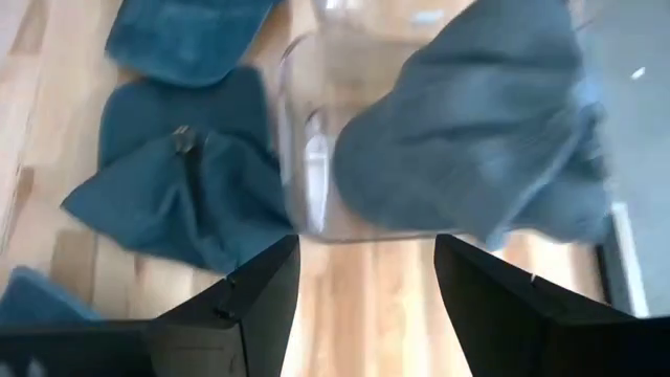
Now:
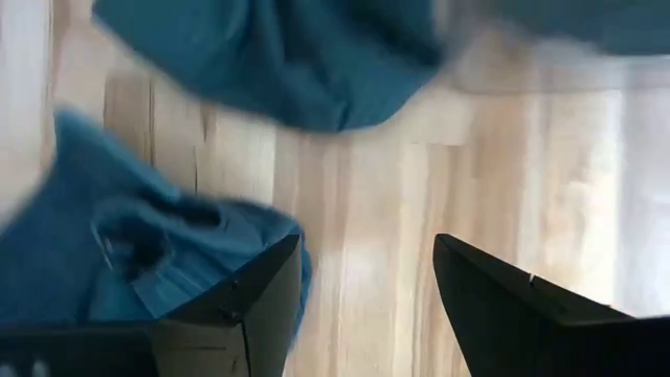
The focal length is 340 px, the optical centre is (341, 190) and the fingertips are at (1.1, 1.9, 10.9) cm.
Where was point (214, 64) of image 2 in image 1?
[147, 233]
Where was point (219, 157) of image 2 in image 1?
[148, 290]
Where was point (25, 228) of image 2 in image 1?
out of view
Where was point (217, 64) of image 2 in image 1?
[149, 233]
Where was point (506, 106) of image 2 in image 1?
[350, 249]
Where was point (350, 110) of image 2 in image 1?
[239, 262]
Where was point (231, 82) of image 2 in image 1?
[159, 243]
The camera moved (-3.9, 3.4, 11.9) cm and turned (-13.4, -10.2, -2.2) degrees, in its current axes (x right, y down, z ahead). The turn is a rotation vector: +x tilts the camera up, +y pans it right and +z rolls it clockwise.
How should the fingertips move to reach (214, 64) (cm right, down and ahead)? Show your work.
Match in image 1: (147, 233)
Lens distortion: small
Without the rotation = (147, 233) rotated by (13.4, 10.2, 2.2) degrees = (221, 147)
Shift in y = 147 - 64 = 83 px
Pixels from centre = 147 - 190 = -43 px
Depth = (focal length · move down - pixels from centre · move ahead) / shift = (340 · 3.4 - (-43) · 11.9) / 83 = (1156 - (-511.7)) / 83 = 1667.7 / 83 = 20.1 cm
Right of the camera = (x - centre x) · depth / focal length = (214 - 341) · 20.1 / 340 = -7.5 cm
Down from the camera = (y - centre y) · depth / focal length = (64 - 190) · 20.1 / 340 = -7.4 cm
Offset = (right, down, depth) - fingertips = (-7.5, -7.4, 20.1) - (1.1, 1.9, 10.9) = (-8.6, -9.3, 9.2) cm
Between the fingers? no
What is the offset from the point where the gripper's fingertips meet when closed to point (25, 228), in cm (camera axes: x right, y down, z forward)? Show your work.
Match in image 1: out of view, so can't triangulate
Estimated depth ≈ 23.4 cm
Right of the camera ≈ -22.0 cm
Down from the camera ≈ 2.7 cm
Offset = (right, down, depth) - fingertips = (-22.0, 2.7, 23.4) - (1.1, 1.9, 10.9) = (-23.1, 0.8, 12.5) cm
Between the fingers? no
